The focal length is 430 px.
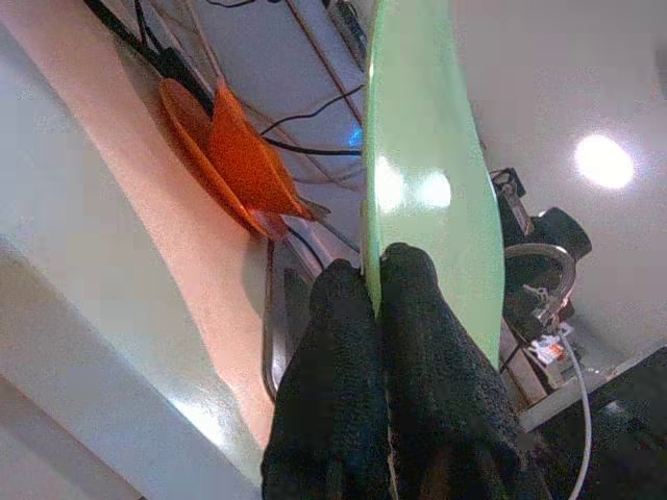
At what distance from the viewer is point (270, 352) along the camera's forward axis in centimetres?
29.8

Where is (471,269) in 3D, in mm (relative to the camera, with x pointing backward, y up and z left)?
(-206, -9, -66)

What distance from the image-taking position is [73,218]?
0.18 m

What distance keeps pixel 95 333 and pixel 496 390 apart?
148 mm

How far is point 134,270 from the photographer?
0.663 ft

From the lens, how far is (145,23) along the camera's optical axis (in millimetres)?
553

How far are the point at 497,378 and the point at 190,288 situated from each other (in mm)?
209

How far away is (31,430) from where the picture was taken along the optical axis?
0.553 ft

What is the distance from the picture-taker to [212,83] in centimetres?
60.8

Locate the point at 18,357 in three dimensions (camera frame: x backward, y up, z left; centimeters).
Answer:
(-15.2, -3.8, 11.5)

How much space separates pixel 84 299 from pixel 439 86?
0.540ft

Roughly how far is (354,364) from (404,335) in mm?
11

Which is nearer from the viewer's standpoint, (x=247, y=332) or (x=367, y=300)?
(x=367, y=300)

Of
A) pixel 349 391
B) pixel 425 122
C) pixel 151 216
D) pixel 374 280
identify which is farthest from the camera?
pixel 151 216

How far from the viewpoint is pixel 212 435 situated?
0.600 feet

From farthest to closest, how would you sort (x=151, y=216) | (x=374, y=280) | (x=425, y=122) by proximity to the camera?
(x=151, y=216)
(x=425, y=122)
(x=374, y=280)

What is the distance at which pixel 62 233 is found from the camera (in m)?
0.17

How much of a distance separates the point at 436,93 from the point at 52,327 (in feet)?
0.56

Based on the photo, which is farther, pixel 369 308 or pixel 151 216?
pixel 151 216

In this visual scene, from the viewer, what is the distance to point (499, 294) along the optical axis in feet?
0.77

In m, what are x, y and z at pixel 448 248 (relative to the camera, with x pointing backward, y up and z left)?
(-0.187, 0.001, -0.050)

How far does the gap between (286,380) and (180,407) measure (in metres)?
0.13
